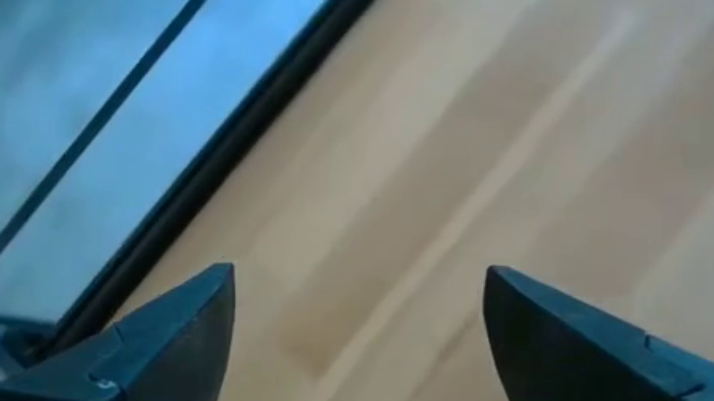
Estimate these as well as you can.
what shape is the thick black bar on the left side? it's long, straight and narrow, running diagonally.
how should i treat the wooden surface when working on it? go gently and avoid dragging anything hard across it so it doesn't get scratched.
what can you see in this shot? two dark gripper fingers, a wood-look surface, black bars, a blue area
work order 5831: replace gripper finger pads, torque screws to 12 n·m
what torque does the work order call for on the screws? it calls for 12 n·m.
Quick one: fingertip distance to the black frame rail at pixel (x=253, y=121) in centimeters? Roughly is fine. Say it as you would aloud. Twenty-seven centimetres.
